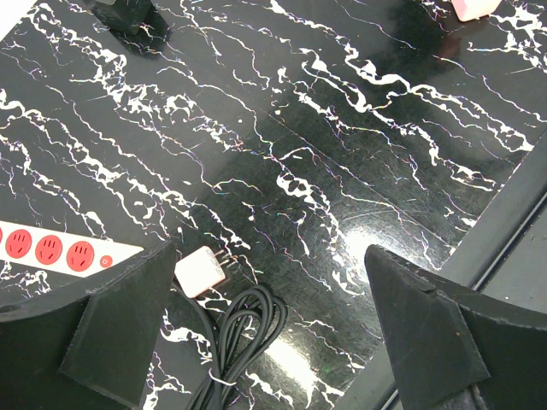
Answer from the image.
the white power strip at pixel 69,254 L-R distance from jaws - Left by 24.1 cm.
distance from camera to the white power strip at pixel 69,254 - 39.0 cm.
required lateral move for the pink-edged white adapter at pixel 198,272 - Left.
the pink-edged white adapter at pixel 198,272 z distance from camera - 36.4 cm.
